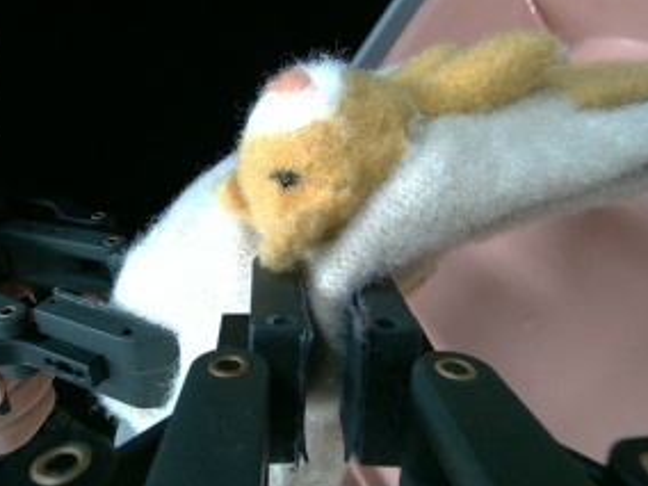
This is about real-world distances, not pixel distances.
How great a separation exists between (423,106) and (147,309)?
88 mm

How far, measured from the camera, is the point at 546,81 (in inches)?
4.03

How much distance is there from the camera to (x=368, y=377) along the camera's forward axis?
7.6 cm

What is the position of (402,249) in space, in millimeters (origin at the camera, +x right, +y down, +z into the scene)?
(14, 1, 91)

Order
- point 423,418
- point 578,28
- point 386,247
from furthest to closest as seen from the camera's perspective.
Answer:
point 578,28, point 386,247, point 423,418

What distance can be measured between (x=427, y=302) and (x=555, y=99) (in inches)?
6.76

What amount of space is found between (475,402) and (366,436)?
0.071 feet

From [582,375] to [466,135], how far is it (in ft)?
0.490

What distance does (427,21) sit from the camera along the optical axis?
22.3 cm

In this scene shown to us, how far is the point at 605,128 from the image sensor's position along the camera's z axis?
96mm

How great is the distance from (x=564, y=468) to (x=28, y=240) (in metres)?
0.174

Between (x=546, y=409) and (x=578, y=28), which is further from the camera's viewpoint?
(x=578, y=28)

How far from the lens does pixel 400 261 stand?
9.2cm

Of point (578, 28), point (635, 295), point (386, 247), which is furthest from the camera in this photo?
point (578, 28)

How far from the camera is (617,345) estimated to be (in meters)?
0.199

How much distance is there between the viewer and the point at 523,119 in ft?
0.318

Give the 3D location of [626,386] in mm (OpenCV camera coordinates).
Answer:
(108, 52, 192)

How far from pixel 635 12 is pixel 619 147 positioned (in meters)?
0.163

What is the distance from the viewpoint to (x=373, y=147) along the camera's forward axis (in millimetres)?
89

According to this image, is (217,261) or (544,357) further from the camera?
(544,357)

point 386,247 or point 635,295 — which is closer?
point 386,247

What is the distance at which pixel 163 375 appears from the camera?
4.95 inches

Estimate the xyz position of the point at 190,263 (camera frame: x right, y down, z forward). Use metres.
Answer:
(-0.032, 0.005, 0.116)
